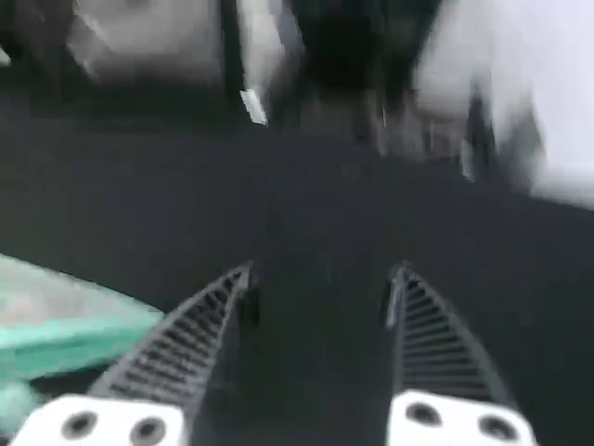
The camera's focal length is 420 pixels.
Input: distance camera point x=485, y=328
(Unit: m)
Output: 0.338 m
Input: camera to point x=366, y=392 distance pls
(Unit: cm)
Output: 30.0 cm
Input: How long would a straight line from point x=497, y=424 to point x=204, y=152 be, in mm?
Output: 407 mm
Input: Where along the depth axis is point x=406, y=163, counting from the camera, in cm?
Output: 45.4 cm
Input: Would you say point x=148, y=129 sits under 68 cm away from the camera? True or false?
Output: true
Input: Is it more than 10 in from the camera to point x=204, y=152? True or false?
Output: true
